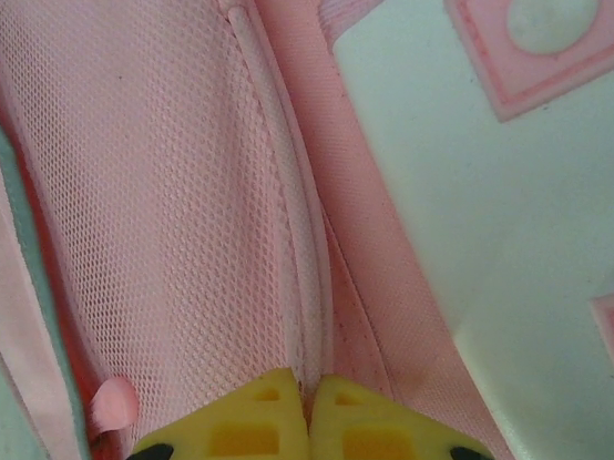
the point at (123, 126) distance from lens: 11.0 centimeters.
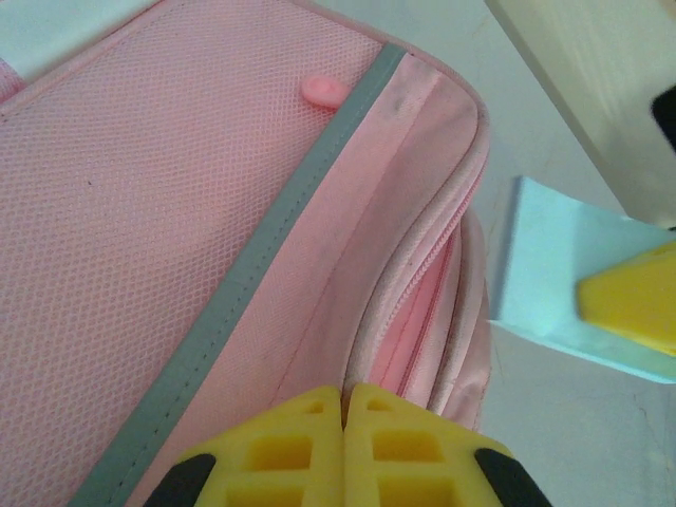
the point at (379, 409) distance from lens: 8.1 centimeters.
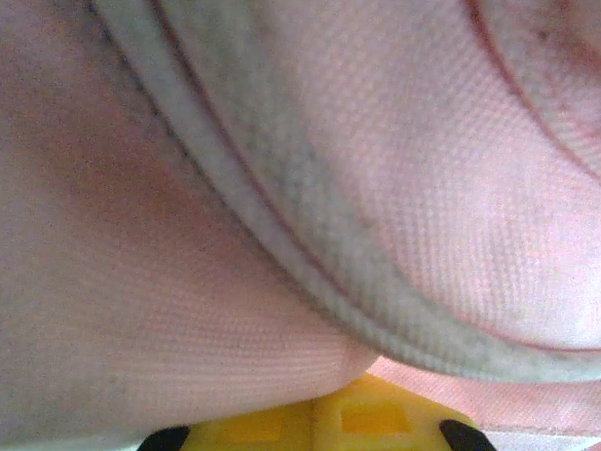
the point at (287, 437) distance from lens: 6.0 centimeters.
